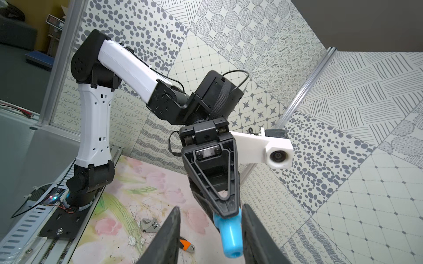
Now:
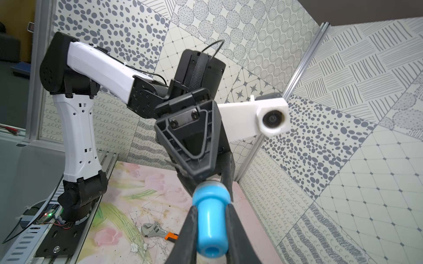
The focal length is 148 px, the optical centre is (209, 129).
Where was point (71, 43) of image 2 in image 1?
[104, 40]
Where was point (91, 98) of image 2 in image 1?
[112, 90]
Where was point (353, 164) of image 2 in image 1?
[351, 183]
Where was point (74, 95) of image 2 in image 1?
[98, 86]
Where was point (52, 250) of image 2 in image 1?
[55, 232]
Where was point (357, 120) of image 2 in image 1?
[357, 142]
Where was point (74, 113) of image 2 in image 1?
[95, 103]
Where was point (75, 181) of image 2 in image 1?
[86, 166]
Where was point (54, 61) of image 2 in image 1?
[86, 54]
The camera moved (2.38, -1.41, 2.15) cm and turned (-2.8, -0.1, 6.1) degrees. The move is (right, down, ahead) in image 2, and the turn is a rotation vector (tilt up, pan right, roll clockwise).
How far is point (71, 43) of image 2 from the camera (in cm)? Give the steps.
Match in image 1: (104, 40)
Lens distortion: small, but non-square pixels can throw off triangulation
Depth by eye ≈ 28.6 cm
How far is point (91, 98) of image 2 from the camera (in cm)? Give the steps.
Match in image 1: (112, 90)
Lens distortion: small
Without the rotation = (112, 90) rotated by (2.8, 0.1, -6.1) degrees = (107, 93)
Disparity in x = 107 - 91 = 16 px
Pixels from centre = 107 - 209 = -102 px
Depth = (focal length × move right - pixels from centre × move ahead) / disparity = (148 × 2.38 - (-102) × 2.15) / 16 = (352.24 - (-219.3)) / 16 = 571.54 / 16 = 35.7 cm
